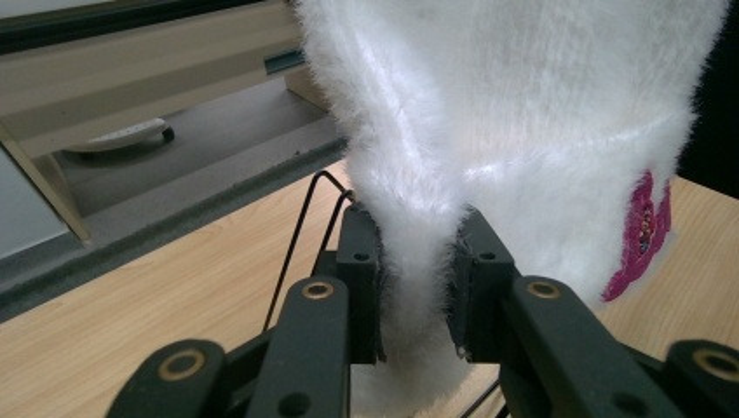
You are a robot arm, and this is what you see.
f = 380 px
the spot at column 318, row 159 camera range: 162.7 cm
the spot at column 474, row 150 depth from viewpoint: 10.7 cm
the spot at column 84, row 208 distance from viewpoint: 138.8 cm
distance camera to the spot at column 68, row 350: 33.8 cm
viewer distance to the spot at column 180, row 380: 5.2 cm
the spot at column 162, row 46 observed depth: 114.5 cm
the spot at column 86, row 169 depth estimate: 157.2 cm
